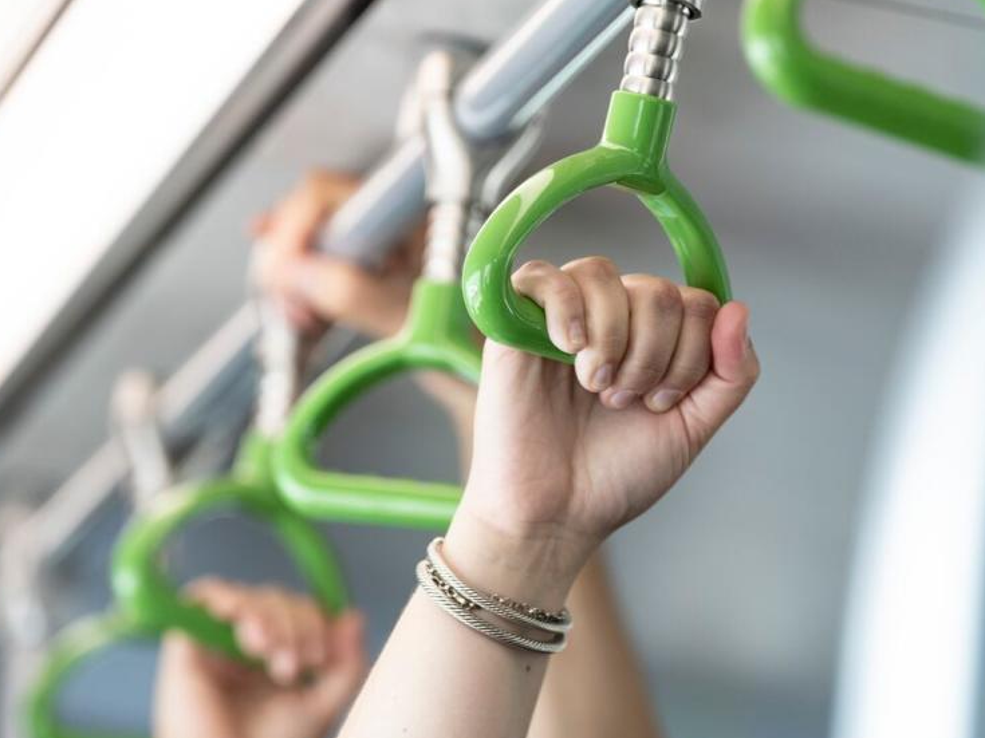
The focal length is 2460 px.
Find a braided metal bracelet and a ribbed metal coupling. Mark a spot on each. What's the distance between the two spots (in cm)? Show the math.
Braided metal bracelet: at (475, 620), depth ≈ 97.7 cm
Ribbed metal coupling: at (276, 367), depth ≈ 139.4 cm
Difference in the image plane ≈ 15.7 cm
Depth difference = 139.4 − 97.7 = 41.7 cm
Distance = √(difference in the image plane² + depth difference²) = √(15.7² + 41.7²) = 44.6 cm
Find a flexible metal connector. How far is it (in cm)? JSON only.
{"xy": [655, 48], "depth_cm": 89.4}
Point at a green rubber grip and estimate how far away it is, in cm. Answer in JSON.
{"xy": [568, 182], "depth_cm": 86.6}
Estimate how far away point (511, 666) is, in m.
0.980
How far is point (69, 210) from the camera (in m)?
1.328
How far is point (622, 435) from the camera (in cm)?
96.8
